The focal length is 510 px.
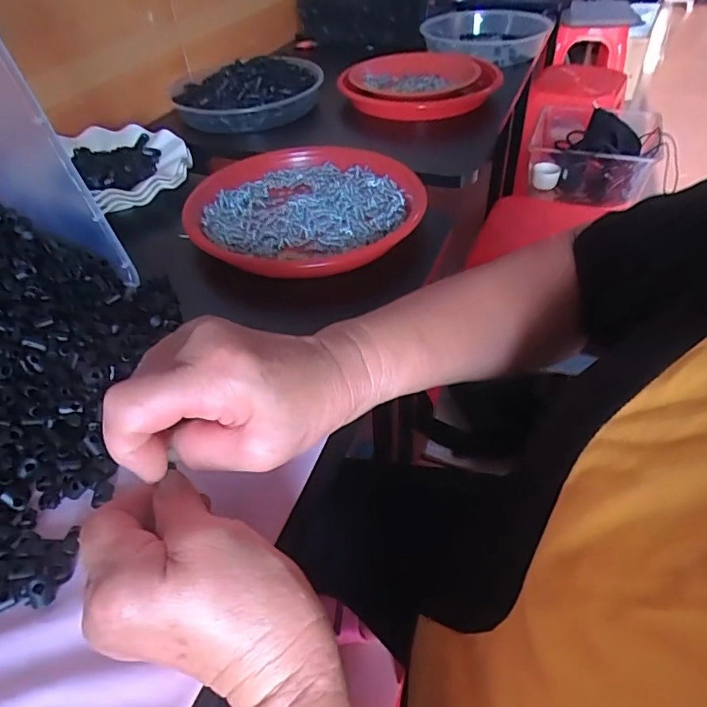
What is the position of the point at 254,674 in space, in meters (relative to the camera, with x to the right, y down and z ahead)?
(-0.038, 0.124, 0.196)

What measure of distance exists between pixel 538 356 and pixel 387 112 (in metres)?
0.504

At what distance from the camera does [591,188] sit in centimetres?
127.9

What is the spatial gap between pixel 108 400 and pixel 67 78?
71.5 cm

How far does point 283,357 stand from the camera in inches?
9.44

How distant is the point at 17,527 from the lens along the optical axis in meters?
0.295

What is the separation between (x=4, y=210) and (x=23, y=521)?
0.258 metres

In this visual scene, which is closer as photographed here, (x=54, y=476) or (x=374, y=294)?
(x=54, y=476)

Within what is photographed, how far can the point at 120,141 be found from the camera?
622mm

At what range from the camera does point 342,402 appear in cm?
25.8

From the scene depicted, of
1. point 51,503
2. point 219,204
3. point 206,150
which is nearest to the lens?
point 51,503

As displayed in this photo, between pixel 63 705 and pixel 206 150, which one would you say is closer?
pixel 63 705

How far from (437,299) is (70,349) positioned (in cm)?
26.3

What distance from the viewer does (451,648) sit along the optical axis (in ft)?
0.838

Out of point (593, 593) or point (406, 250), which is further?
point (406, 250)

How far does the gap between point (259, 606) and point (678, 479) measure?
0.163 meters

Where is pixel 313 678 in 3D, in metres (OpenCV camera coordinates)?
(-0.016, 0.127, 0.198)

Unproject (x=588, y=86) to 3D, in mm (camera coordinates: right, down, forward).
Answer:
(708, -803, 1528)

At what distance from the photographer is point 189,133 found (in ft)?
2.256

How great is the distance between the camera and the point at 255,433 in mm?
226

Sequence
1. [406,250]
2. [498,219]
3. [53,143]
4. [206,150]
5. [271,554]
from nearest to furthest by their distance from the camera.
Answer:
[271,554], [53,143], [406,250], [206,150], [498,219]

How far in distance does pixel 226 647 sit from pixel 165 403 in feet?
0.319

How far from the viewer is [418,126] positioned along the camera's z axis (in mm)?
719
